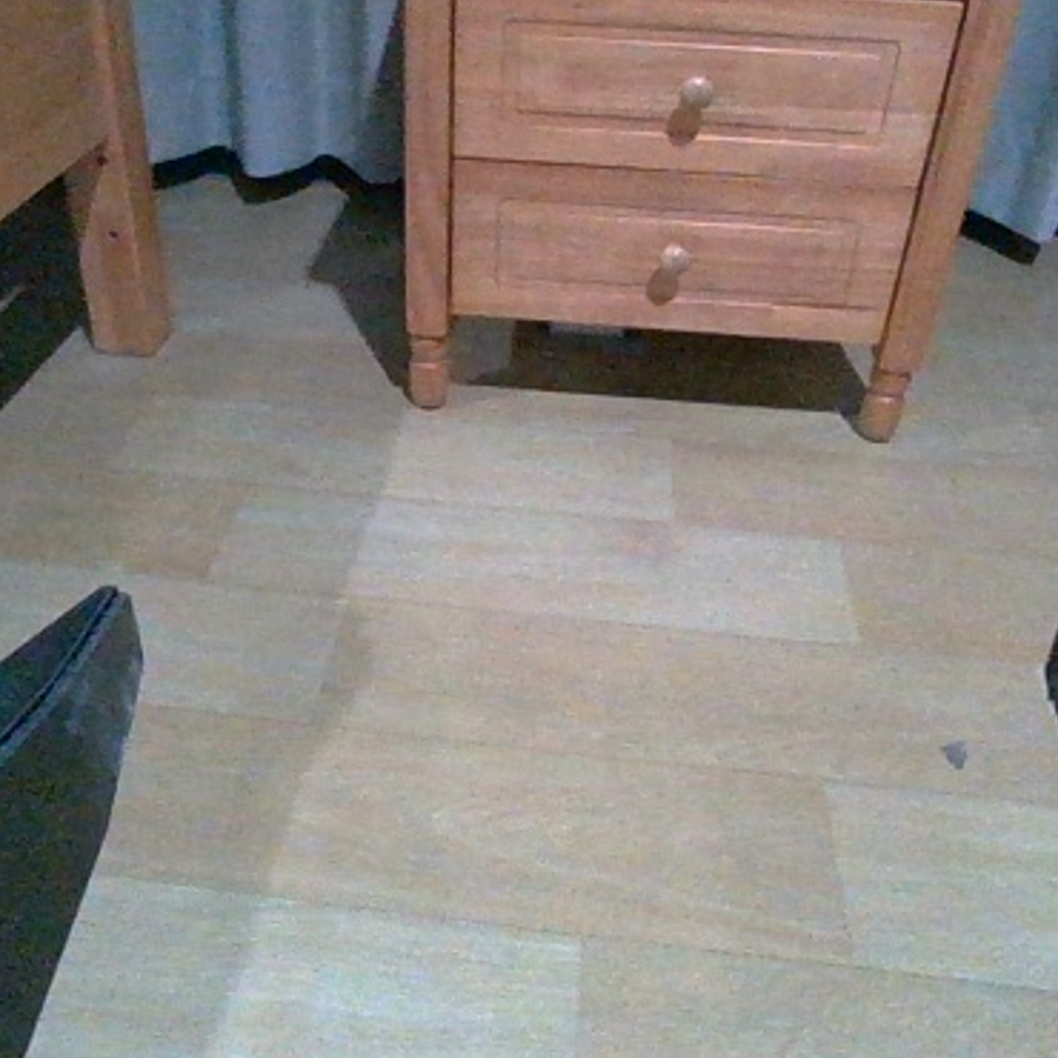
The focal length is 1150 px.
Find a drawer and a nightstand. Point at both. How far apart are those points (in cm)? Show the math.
Drawer: at (581, 70), depth ≈ 86.8 cm
Nightstand: at (707, 27), depth ≈ 84.2 cm
Difference across the image ≈ 9.4 cm
Depth difference = 86.8 − 84.2 = 2.6 cm
Straight-line distance = √(difference across the image² + depth difference²) = √(9.4² + 2.6²) = 9.8 cm
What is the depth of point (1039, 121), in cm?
123.5
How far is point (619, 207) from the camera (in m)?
0.921
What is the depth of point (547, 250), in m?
0.946
